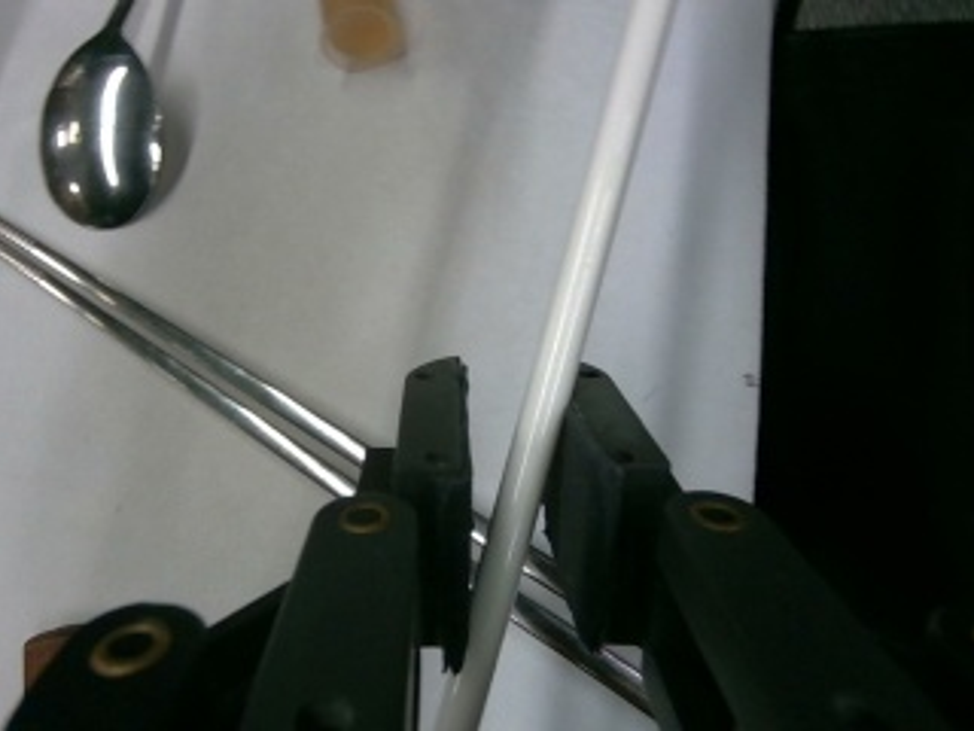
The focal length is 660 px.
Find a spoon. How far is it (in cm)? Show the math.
Position in the image: (105, 138)
Edge pixels: (44, 120), (159, 110)
Span in pixels = √((159 - 44)² + (120 - 110)²) = 115 px
Actual span ≈ 3.1 cm
Depth = focal length · actual span / span in pixels = 660 · 3.1 / 115 = 17.8 cm
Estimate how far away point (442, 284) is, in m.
0.16
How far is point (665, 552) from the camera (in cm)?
6.9
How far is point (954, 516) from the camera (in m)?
0.17
